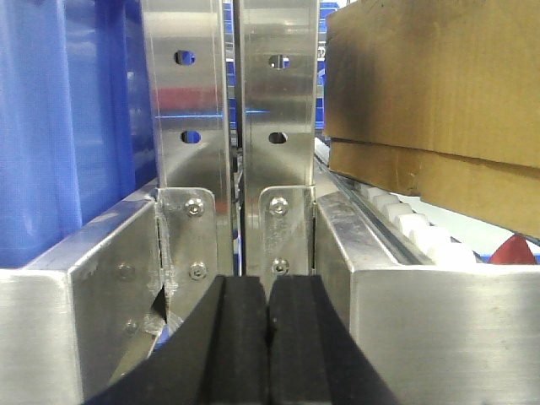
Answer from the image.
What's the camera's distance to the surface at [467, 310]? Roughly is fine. ~6 in
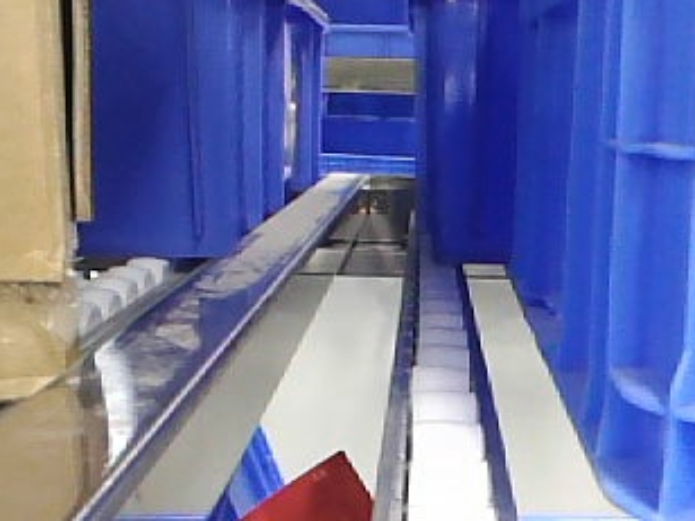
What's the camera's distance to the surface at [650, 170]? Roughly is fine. ~10 in
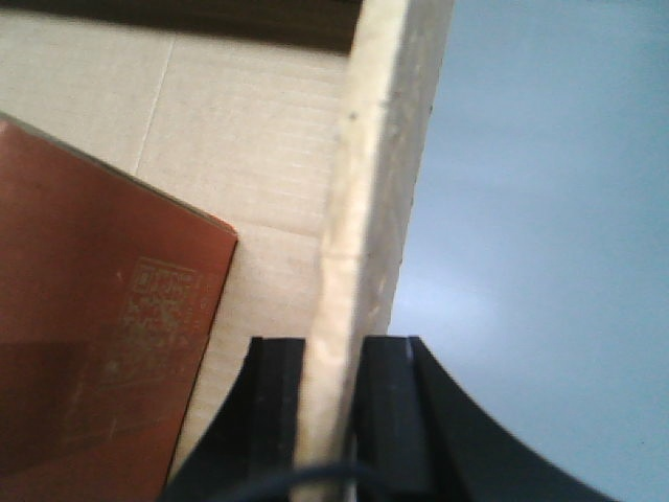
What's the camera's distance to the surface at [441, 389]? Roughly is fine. ~4 in
